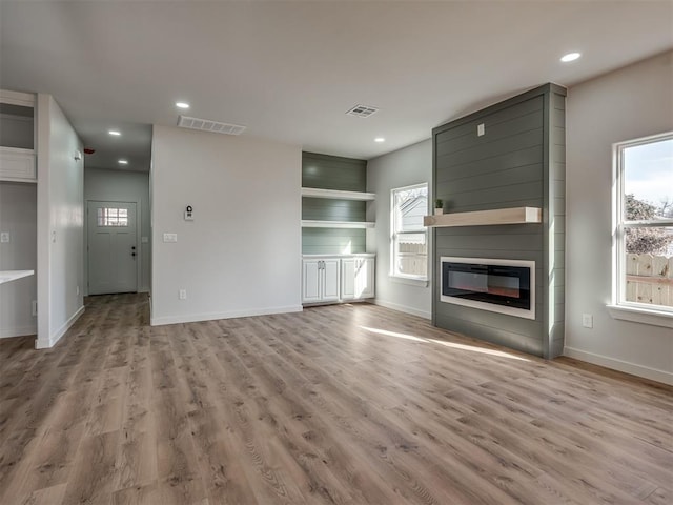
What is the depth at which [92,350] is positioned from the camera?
380cm

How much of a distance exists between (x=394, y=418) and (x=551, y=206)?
103 inches

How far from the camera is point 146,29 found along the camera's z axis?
2621mm

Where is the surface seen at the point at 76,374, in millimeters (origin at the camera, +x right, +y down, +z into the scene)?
(-2301, 1074, 3131)

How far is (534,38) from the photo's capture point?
8.90 feet

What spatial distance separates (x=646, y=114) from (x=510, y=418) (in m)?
2.82

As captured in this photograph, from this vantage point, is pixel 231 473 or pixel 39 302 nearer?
pixel 231 473

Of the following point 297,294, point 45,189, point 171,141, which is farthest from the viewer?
point 297,294

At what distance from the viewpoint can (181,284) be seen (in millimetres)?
5043

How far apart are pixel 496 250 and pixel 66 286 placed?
5.47 meters

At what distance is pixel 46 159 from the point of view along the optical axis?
3.85 meters

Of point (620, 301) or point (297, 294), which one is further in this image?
point (297, 294)

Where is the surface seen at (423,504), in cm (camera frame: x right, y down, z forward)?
(38, 111, 157)

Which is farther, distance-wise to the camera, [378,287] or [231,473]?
[378,287]

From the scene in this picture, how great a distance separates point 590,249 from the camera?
342 centimetres

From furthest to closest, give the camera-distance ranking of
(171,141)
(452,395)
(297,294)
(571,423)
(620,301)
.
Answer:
(297,294) → (171,141) → (620,301) → (452,395) → (571,423)

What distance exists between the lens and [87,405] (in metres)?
2.53

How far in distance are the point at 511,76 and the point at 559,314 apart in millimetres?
2386

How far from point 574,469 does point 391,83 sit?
10.9 feet

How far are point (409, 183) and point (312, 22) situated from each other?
11.7 feet

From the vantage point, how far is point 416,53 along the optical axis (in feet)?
9.67

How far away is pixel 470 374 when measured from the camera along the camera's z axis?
313 centimetres

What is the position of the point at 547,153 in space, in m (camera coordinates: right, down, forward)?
(2.09, -0.98, 3.51)
